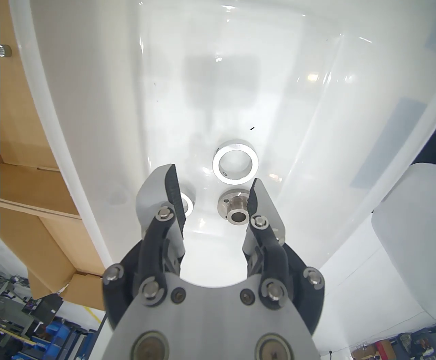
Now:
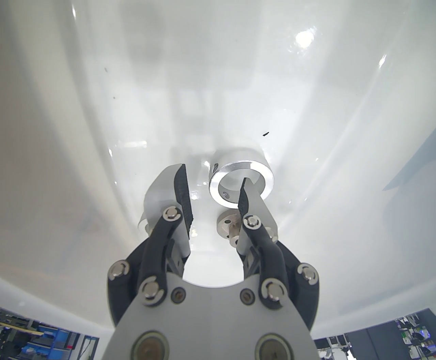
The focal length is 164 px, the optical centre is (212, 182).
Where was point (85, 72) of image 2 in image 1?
[142, 84]
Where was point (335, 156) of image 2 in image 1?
[305, 148]
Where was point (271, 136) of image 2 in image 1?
[257, 130]
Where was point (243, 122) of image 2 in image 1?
[237, 119]
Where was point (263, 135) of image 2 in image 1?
[251, 129]
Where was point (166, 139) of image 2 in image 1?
[186, 130]
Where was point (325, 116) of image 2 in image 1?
[292, 117]
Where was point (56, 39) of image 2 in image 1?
[129, 63]
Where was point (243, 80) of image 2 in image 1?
[236, 93]
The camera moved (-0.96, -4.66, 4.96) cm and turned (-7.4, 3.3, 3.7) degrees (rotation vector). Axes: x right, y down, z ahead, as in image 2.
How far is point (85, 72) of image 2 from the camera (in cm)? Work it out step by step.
Match in image 1: (142, 84)
Lens distortion: too large to triangulate
Estimated depth: about 8.9 cm
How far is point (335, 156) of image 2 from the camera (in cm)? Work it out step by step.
Match in image 1: (305, 148)
Lens distortion: too large to triangulate
Estimated depth: about 12.8 cm
